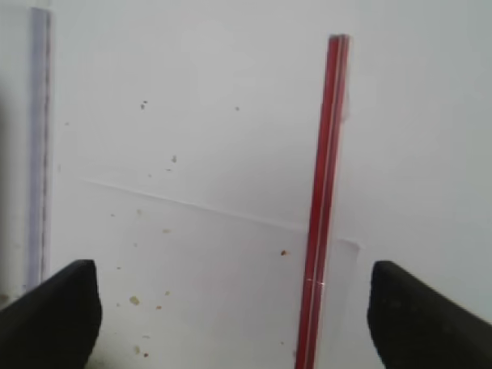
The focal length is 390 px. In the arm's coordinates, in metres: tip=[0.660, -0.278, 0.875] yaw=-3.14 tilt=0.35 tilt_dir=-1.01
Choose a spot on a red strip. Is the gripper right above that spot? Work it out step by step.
Red strip: at (338, 42)
Where the gripper would land: (267, 226)
Offset right in the picture ≈ 0.035 m
Offset up in the picture ≈ 0.098 m
Picture right, in the arm's axes = (cos(yaw), sin(yaw)) = (cos(-3.14), sin(-3.14)) = (-1.000, -0.002)
Picture up, in the arm's axes = (-sin(yaw), cos(yaw)) = (0.002, -1.000)
Move = offset right * picture right + offset up * picture up = 0.035 * (-1.000, -0.002) + 0.098 * (0.002, -1.000) = (-0.035, -0.098) m
Goal = tip + move = (0.660, -0.278) + (-0.035, -0.098) = (0.625, -0.376) m
Length of the move = sqrt((-0.035)^2 + (-0.098)^2) = 0.104 m
Lined up (within 0.02 m)? 0.104 >= 0.02, so no
